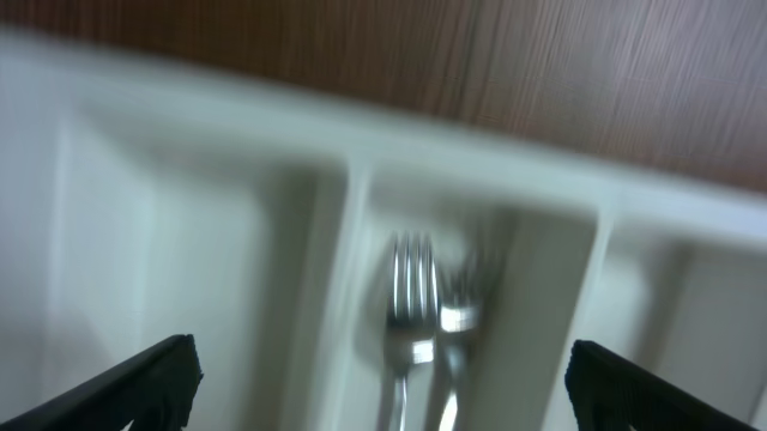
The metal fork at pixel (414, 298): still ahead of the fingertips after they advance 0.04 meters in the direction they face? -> yes
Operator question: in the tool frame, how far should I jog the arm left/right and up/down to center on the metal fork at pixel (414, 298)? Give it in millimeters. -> right by 17, down by 51
